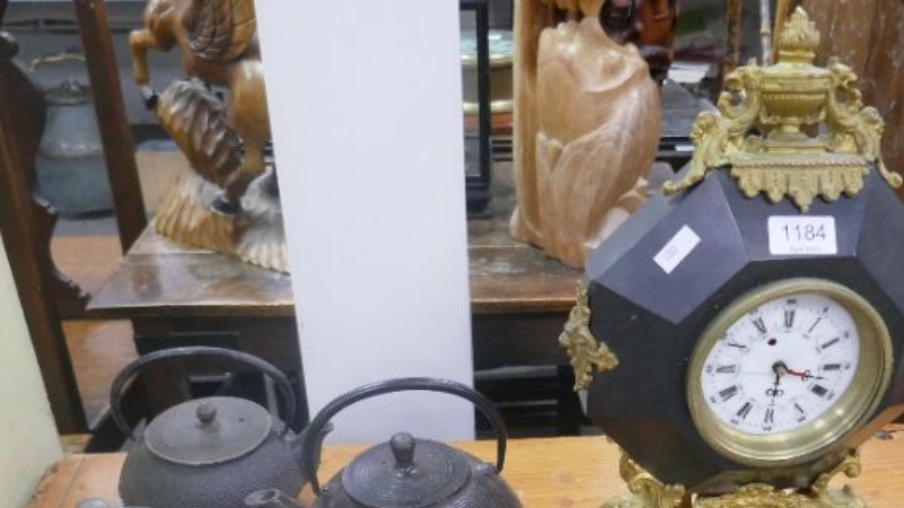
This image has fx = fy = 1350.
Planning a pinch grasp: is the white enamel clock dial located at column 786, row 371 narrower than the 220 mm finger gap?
yes
